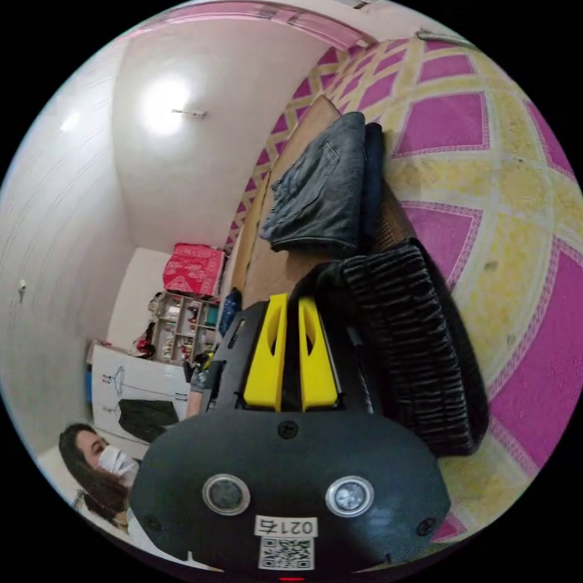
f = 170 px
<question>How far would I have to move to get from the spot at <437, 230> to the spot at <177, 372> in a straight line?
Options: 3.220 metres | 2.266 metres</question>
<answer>3.220 metres</answer>
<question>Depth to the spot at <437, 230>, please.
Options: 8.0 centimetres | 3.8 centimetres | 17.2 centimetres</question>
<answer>17.2 centimetres</answer>
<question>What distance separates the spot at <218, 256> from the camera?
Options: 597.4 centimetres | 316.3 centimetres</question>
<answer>316.3 centimetres</answer>
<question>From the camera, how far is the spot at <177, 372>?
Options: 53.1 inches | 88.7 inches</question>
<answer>88.7 inches</answer>
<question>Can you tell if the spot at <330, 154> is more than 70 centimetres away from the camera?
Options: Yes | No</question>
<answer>No</answer>
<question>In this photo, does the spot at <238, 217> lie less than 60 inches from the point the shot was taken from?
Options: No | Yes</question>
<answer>No</answer>
